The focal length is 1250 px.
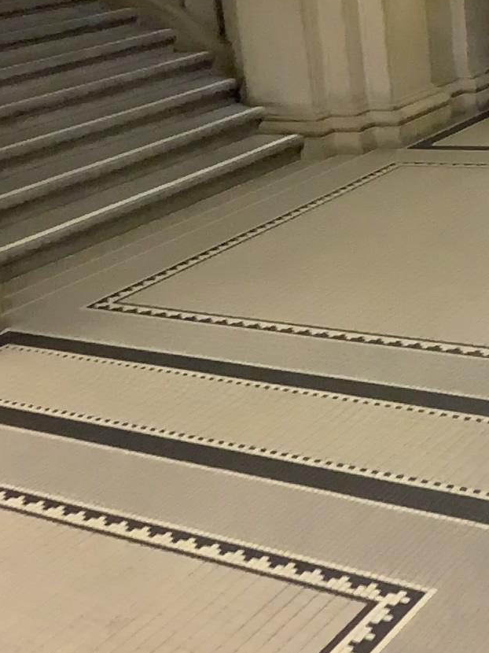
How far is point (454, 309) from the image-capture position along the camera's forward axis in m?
4.66

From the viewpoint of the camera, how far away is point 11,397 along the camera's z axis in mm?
4488

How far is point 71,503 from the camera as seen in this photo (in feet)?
12.0

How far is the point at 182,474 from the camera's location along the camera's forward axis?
3751 millimetres

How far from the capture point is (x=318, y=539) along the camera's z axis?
3269mm

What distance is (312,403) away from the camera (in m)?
4.14

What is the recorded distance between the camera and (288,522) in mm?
3384

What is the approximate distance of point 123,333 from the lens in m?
5.03
